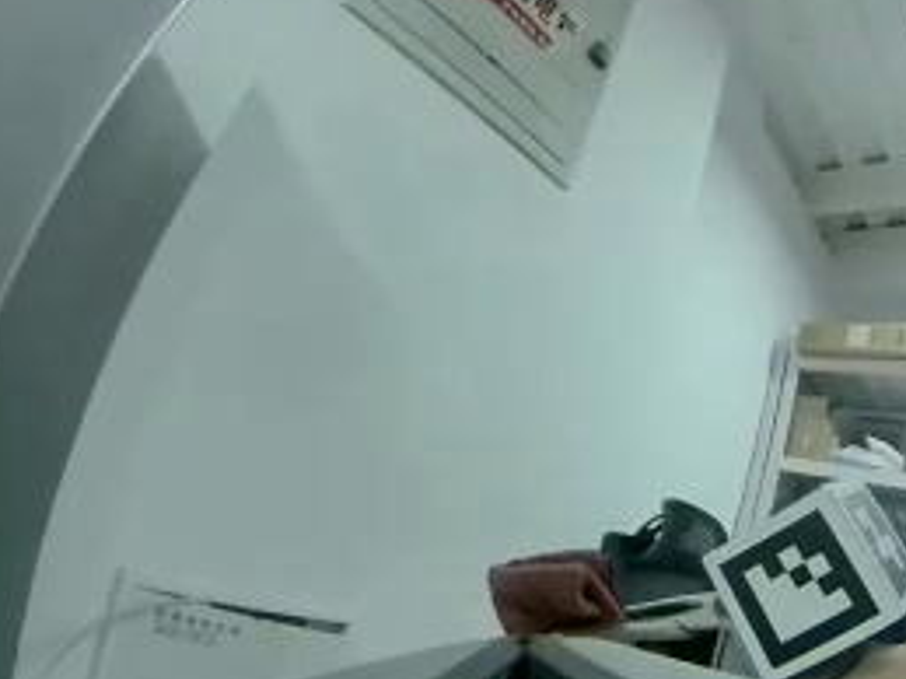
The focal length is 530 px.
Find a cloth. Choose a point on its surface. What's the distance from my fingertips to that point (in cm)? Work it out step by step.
Where the fingertips would meet: at (564, 607), depth ≈ 11.0 cm
Cloth: at (554, 596), depth ≈ 29.1 cm
Forward = object depth − fingertip depth = 29.1 − 11.0 = 18.1 cm
Right of the fingertips ≈ 0.7 cm
Down from the fingertips ≈ 8.2 cm
Total distance = √(forward² + right² + down²) = √(18.1² + 0.7² + 8.2²) = 19.9 cm
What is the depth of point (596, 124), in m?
0.977
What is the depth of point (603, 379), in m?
1.015
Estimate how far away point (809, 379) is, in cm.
204.1
